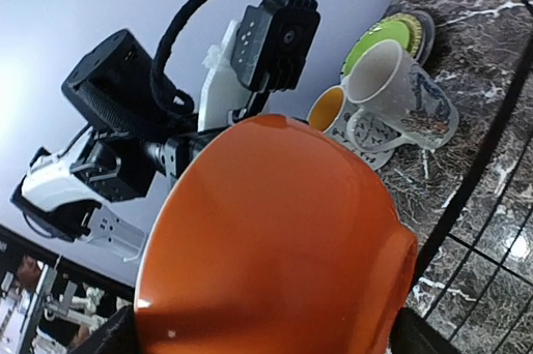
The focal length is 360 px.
Of two statements, 'the cup is left of the centre' and 'the cup is right of the centre', which is false, the first or the second? -> The first.
Reading the camera's view from left to right, is the gripper reached before the cup? -> Yes.
